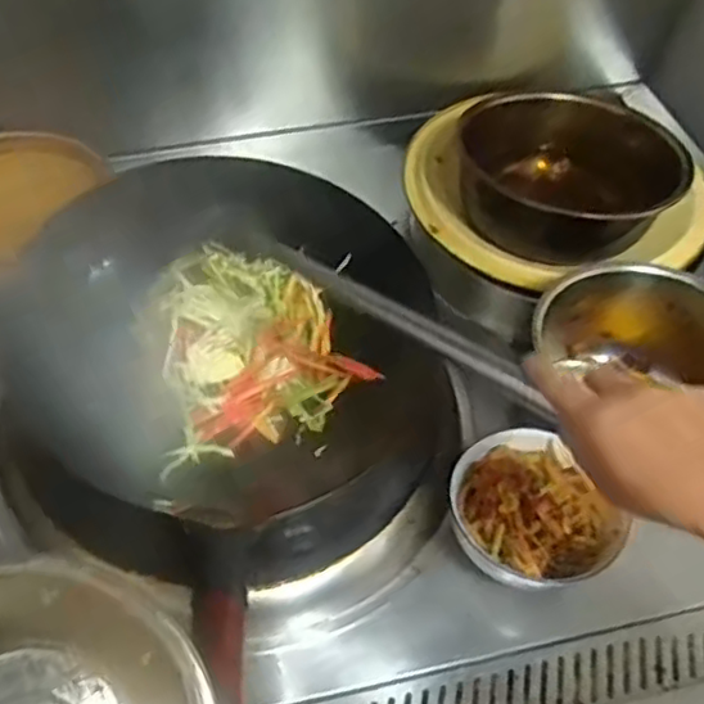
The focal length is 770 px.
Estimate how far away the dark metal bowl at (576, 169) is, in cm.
78.2
